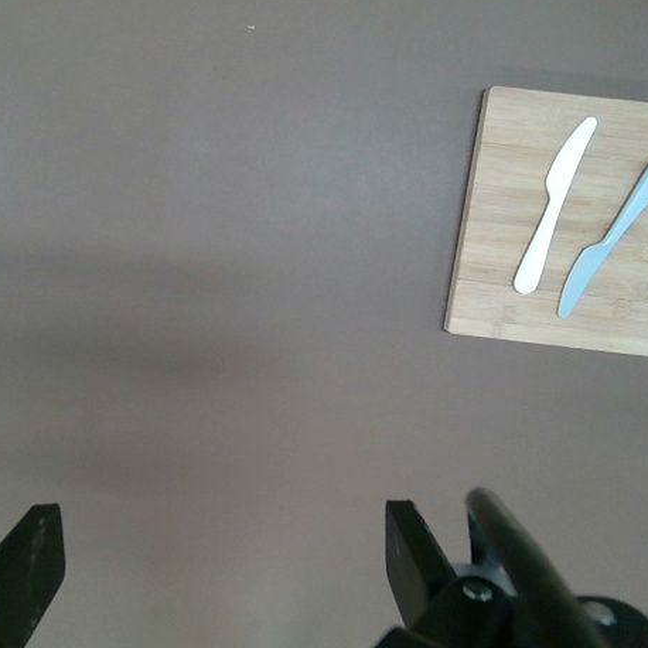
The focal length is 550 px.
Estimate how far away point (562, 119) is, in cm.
51.2
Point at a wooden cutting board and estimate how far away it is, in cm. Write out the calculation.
Location: (644, 307)
Endpoints: (576, 347), (604, 97)
Span in the image = sqrt((604 - 576)^2 + (347 - 97)^2) = 252 px
Actual span ≈ 24.1 cm
Depth = focal length * actual span / span in the image = 550 * 24.1 / 252 = 52.6 cm
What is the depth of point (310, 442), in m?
0.59
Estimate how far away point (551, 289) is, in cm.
54.1
